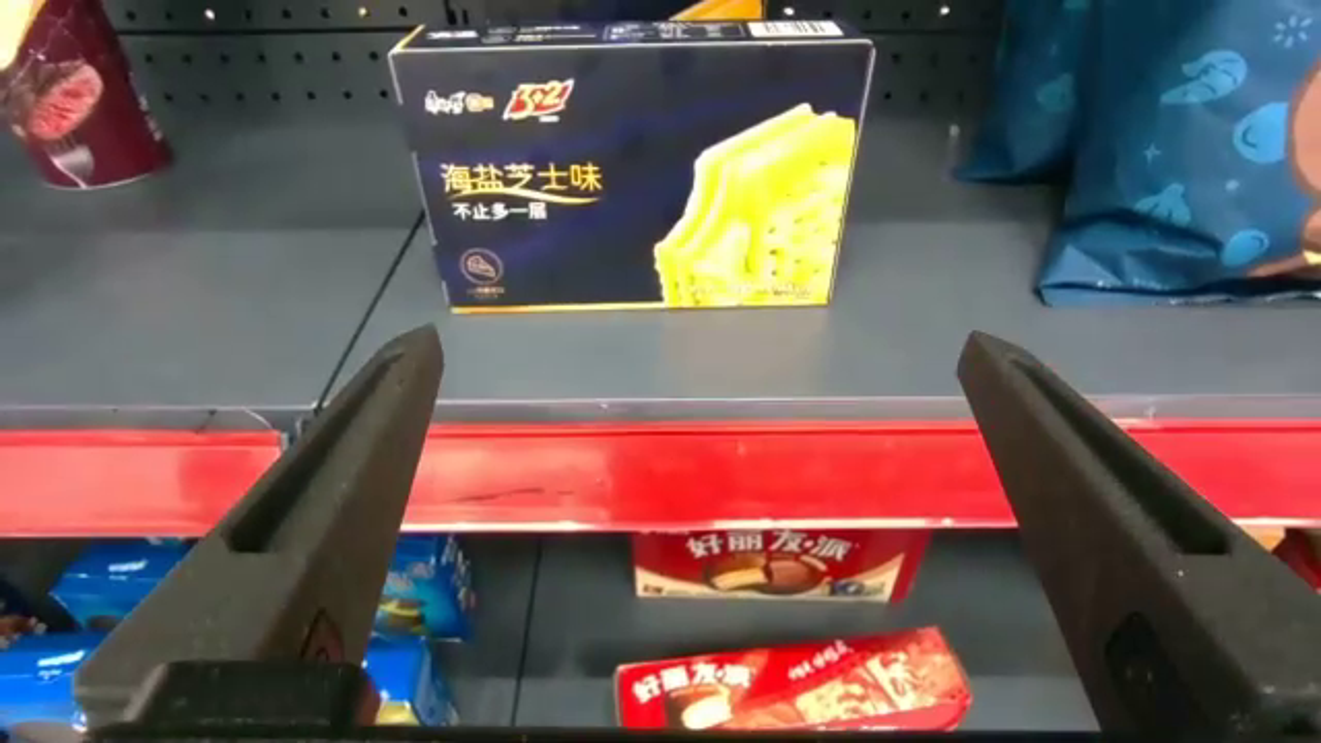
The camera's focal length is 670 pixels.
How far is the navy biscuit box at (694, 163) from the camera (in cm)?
26.0
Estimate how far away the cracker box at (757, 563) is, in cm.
60.1
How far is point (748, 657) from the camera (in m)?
0.48
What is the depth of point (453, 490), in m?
0.25
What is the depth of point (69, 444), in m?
0.24
